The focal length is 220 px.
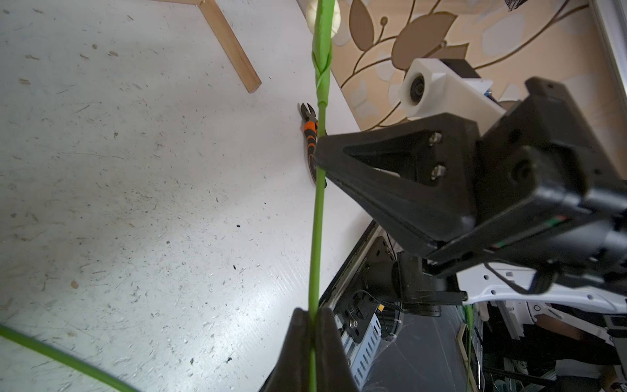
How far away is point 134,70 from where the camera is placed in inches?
9.51

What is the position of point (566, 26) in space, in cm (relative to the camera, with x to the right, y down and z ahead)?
(41.8, -26.1, 36.0)

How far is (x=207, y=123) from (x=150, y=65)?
81mm

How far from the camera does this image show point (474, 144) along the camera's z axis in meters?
0.109

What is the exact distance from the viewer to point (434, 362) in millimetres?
483

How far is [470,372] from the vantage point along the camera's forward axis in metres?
0.568

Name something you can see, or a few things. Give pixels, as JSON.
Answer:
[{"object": "cream tulip", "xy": [317, 237]}]

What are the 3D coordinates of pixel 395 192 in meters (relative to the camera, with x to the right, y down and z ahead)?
(0.038, -0.001, 0.102)

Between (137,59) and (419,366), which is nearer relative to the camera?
(137,59)

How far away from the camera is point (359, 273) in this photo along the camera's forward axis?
38.5 centimetres

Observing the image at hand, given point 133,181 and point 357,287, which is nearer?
point 133,181

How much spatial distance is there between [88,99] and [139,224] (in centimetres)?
12.2

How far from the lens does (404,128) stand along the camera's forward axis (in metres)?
0.117

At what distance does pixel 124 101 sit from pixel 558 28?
2.120 feet

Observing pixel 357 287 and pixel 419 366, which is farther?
pixel 419 366

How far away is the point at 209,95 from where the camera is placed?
29.5 centimetres

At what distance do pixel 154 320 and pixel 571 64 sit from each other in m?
0.689

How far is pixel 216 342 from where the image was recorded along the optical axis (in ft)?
0.745
